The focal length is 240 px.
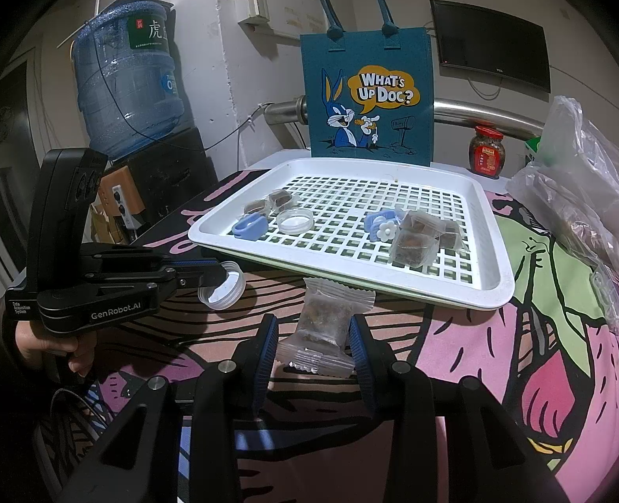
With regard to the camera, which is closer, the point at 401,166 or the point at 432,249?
the point at 432,249

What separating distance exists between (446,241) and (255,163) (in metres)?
0.481

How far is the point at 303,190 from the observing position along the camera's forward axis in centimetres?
34.7

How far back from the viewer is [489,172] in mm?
373

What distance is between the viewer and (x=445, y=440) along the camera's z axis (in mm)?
89

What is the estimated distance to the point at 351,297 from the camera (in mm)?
134

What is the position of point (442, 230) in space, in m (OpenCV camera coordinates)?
(0.119, -0.020, 0.194)

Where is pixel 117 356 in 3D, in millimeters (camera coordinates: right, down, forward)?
(-180, 96, 157)

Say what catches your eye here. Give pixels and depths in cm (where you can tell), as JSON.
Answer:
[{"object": "water bottle", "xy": [127, 97]}, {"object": "clear snack packet", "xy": [324, 321]}, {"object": "lid", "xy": [224, 287], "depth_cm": 17.5}]

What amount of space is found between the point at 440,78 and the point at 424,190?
134.6 centimetres

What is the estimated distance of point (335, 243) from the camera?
23.3 cm

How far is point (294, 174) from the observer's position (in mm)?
400

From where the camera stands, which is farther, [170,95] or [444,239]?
[170,95]

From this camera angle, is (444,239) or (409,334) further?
(444,239)

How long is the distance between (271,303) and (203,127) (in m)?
0.574

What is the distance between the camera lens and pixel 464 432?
4.4 cm

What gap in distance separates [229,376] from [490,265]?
20.4 cm

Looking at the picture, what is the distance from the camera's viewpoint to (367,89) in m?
0.384
